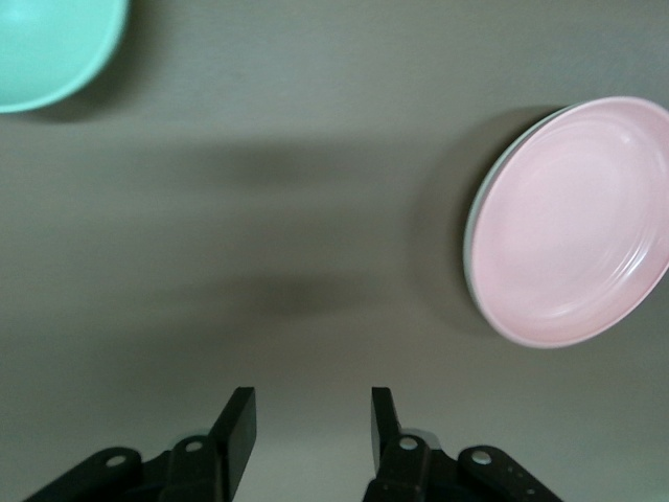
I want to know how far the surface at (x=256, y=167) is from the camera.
Depth: 10.9 in.
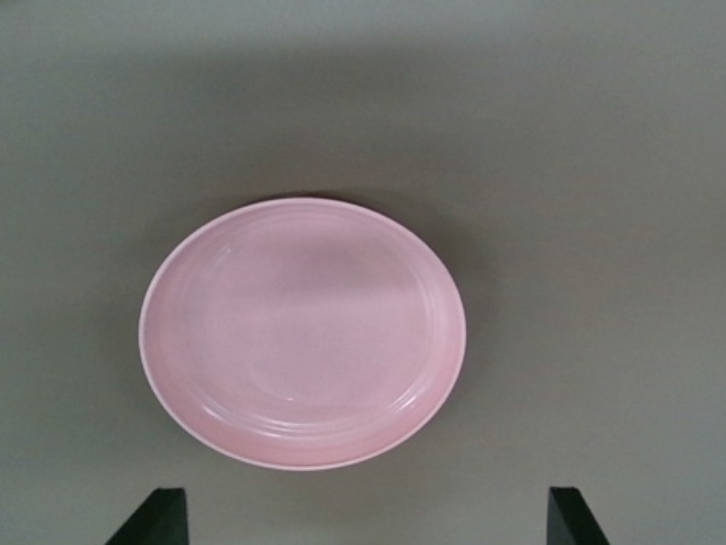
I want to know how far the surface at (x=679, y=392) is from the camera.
Depth: 17.6 in.
